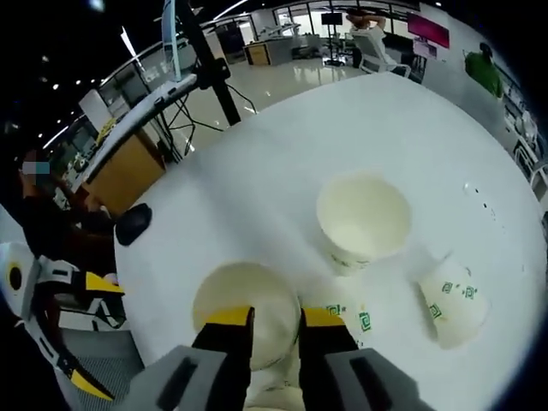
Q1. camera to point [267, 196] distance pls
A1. 9.5 inches

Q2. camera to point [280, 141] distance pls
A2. 11.7 inches

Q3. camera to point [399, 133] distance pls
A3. 10.4 inches

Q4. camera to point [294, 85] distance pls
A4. 84.5 inches

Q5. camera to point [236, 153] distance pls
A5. 12.0 inches

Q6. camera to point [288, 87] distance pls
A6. 83.2 inches

